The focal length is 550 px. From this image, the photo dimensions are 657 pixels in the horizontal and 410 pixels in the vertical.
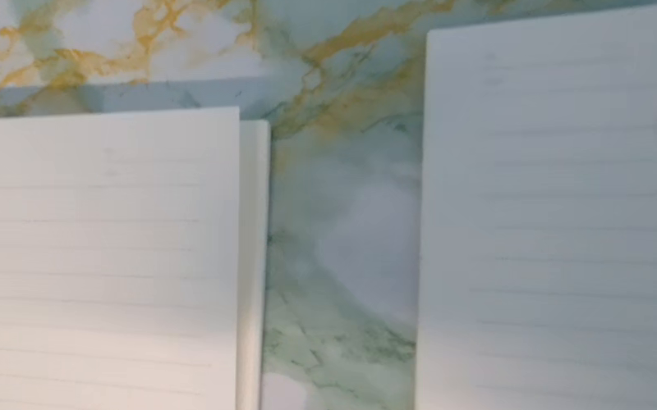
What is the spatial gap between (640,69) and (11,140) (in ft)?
0.650

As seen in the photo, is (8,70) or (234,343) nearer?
(234,343)

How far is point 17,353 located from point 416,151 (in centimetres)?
14.6

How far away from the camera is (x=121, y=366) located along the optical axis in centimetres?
16.7

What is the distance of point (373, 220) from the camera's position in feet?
0.570

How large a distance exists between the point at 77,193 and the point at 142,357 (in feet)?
0.191

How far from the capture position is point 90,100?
0.622 ft

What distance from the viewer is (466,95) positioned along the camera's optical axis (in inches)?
6.98

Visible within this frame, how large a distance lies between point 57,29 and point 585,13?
6.80 inches

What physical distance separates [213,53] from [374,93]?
0.182 feet

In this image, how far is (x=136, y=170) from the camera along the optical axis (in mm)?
180

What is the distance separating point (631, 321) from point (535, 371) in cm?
2.7

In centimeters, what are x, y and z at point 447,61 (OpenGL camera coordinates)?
(3.3, 3.9, -18.0)

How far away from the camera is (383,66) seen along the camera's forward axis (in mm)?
183

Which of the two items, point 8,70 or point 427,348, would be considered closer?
point 427,348

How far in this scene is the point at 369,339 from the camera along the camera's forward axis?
0.550 ft

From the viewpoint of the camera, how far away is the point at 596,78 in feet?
0.573

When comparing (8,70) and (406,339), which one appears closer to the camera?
(406,339)

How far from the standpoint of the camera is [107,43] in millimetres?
194

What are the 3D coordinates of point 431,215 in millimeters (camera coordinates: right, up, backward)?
(28, -4, -171)

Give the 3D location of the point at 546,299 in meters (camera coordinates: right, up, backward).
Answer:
(0.058, -0.025, -0.164)
